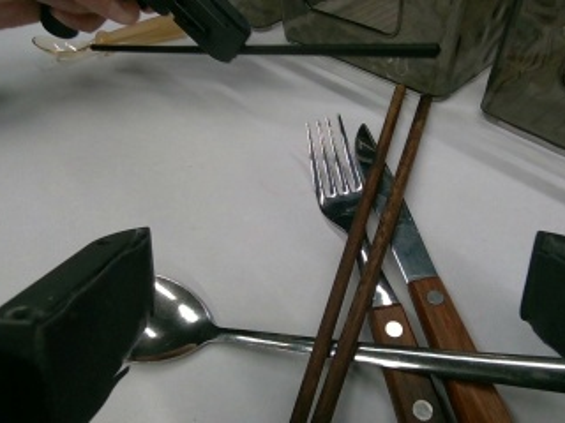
camera-to-metal spoon at <179, 325> distance ... 14.8 centimeters.
the spot at pixel <92, 406> or the wood-handled knife at <405, 245> in front ... The spot at pixel <92, 406>.
depth at the fork at <334, 173> ... 19.9 centimeters.
z offset the spot at pixel <202, 187> from the spot at pixel <467, 194> ... 3.0 centimeters.
